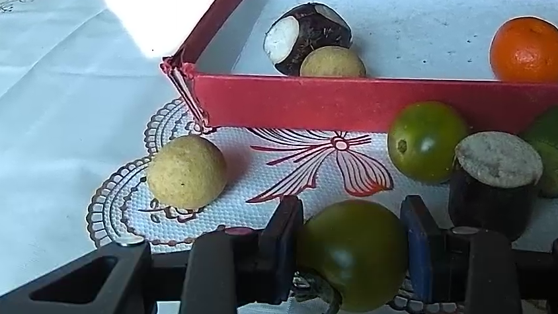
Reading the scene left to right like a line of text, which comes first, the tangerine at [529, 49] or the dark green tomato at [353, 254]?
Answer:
the dark green tomato
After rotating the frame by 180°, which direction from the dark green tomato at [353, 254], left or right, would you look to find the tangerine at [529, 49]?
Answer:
left
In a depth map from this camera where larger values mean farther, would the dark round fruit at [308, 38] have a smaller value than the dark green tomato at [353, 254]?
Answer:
no
